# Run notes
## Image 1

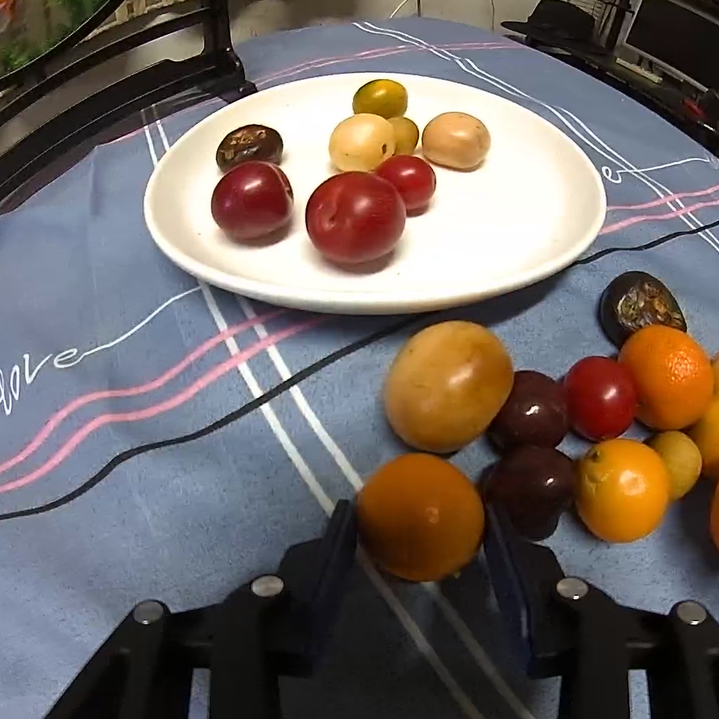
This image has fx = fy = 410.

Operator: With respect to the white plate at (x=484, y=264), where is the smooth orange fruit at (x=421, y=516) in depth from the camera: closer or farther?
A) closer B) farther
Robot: A)
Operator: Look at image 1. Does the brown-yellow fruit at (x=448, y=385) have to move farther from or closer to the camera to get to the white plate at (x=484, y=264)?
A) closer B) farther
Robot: B)
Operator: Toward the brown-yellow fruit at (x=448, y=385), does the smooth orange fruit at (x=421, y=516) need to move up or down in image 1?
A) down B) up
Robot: B)
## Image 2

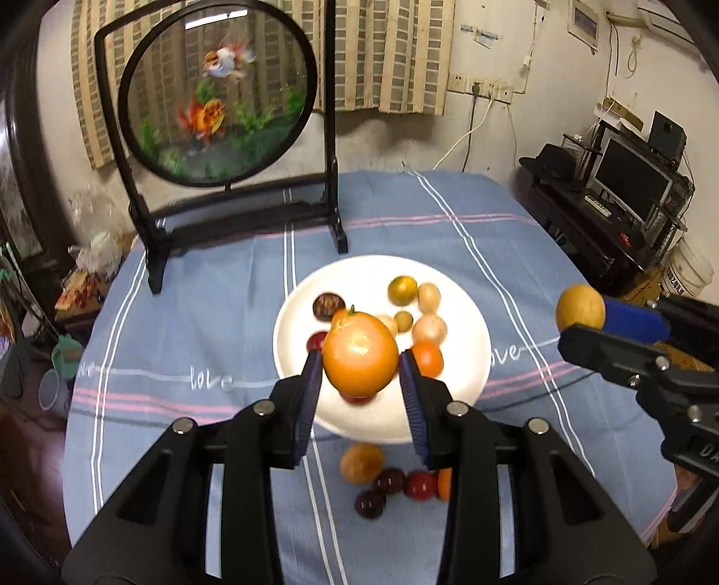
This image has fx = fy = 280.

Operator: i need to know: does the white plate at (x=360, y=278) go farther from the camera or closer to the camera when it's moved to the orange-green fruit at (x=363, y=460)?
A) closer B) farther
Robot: A)
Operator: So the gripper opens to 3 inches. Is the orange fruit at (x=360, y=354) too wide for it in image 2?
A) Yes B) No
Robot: B)
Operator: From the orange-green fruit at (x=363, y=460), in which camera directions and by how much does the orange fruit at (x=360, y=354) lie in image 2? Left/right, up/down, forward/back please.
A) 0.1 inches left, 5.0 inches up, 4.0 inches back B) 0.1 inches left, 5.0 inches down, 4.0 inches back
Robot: A)
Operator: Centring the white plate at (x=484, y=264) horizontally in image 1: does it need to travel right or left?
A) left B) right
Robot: A)
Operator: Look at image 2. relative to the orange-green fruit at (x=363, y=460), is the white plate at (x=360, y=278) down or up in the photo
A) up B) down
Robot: A)
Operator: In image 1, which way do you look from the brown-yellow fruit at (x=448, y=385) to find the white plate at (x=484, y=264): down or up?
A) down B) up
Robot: B)
